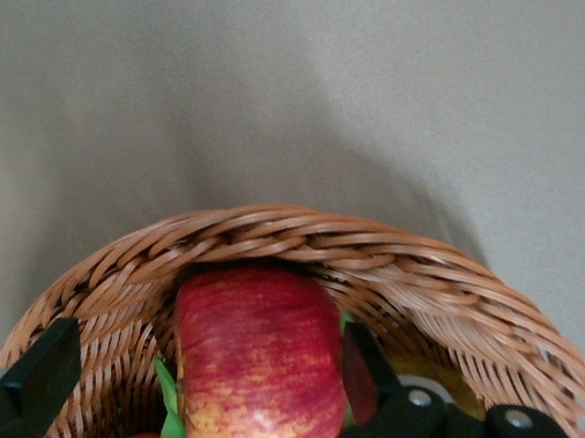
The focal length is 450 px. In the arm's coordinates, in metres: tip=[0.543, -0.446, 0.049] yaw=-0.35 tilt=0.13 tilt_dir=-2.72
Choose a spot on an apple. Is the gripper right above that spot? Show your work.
Apple: at (258, 357)
Going straight down, the gripper lands at: (212, 347)
Gap right in the picture ≈ 0.019 m
Gap up in the picture ≈ 0.013 m, ignoring height (the point only appears below the landing spot because of the viewpoint)
Picture right, in the arm's axes = (cos(yaw), sin(yaw)) = (cos(-0.35), sin(-0.35)) = (0.939, -0.343)
Picture up, in the arm's axes = (-sin(yaw), cos(yaw)) = (0.343, 0.939)
Move = gap right * picture right + gap up * picture up = 0.019 * (0.939, -0.343) + 0.013 * (0.343, 0.939) = (0.022, 0.006) m
New position = tip + move = (0.543, -0.446) + (0.022, 0.006) = (0.565, -0.440) m
Distance to move = sqrt(0.022^2 + 0.006^2) = 0.023 m
Lined up (within 0.02 m)? 0.023 >= 0.02, so no
